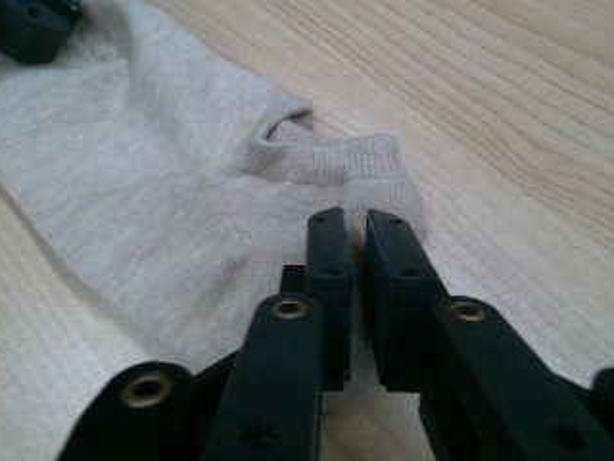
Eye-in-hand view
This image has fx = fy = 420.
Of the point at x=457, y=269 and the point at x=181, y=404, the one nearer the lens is the point at x=181, y=404.
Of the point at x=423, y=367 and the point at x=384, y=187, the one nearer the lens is the point at x=423, y=367.
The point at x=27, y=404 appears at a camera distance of 10.1 centimetres.
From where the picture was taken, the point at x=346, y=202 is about 10.3 centimetres away.
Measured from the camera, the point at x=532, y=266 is 11.4 centimetres away.
